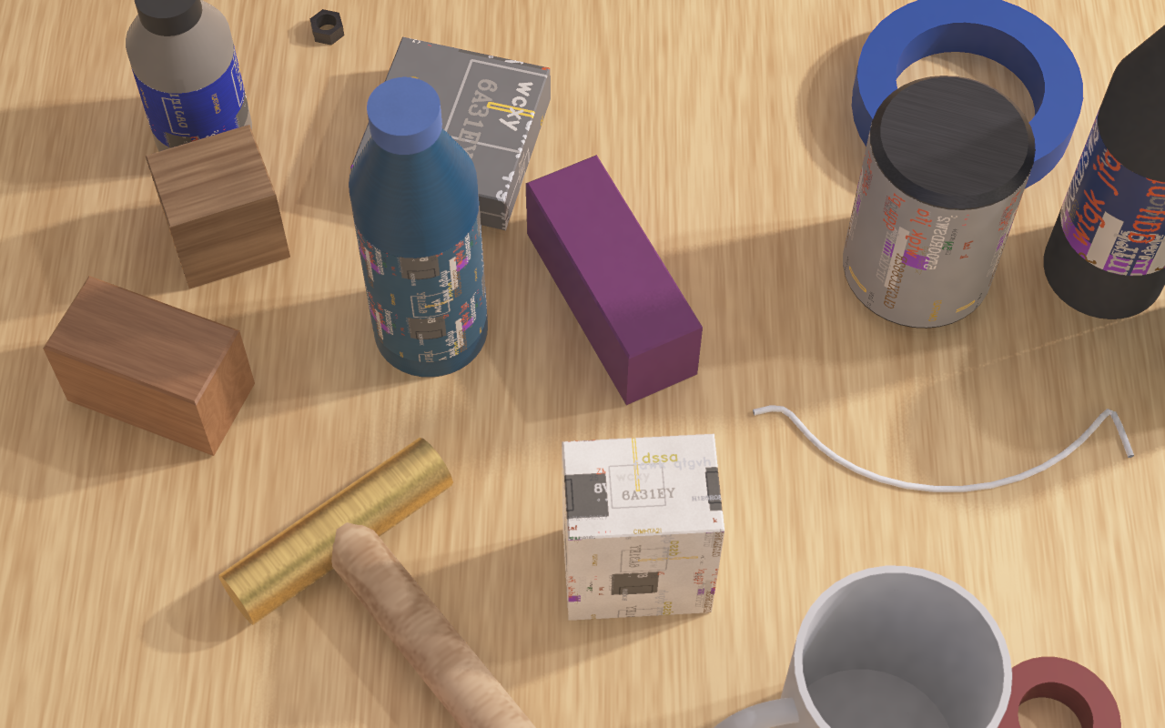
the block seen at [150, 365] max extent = 9.2 cm.
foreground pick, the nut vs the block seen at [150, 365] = The block.
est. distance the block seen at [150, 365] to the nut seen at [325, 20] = 25.2 cm.
